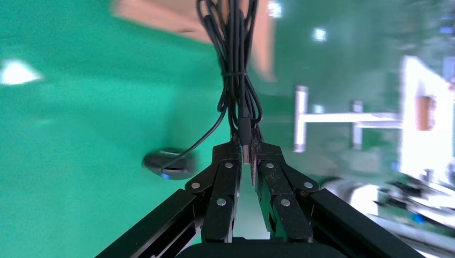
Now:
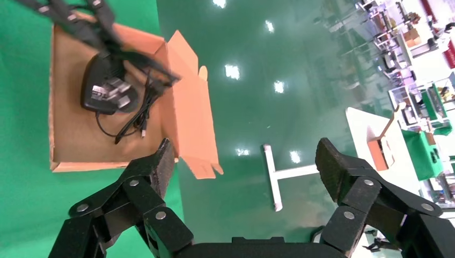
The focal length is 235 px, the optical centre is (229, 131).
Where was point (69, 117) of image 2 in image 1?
out of view
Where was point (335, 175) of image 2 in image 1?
on the gripper
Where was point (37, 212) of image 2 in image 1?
[100, 51]
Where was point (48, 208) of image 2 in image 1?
[110, 51]
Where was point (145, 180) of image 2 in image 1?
on the gripper
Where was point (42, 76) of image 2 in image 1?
out of view
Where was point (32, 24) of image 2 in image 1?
out of view
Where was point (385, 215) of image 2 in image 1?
on the gripper
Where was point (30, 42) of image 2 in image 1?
out of view
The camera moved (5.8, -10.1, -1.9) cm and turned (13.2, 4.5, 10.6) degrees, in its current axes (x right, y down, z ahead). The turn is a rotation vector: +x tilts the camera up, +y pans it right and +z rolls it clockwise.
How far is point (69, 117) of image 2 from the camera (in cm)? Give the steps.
Same point in image 1: out of view, so can't triangulate
Estimated depth ≈ 35.8 cm
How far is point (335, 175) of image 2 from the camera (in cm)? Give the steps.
Same point in image 1: it moves with the camera, so can't triangulate
Estimated depth ≈ 12.4 cm
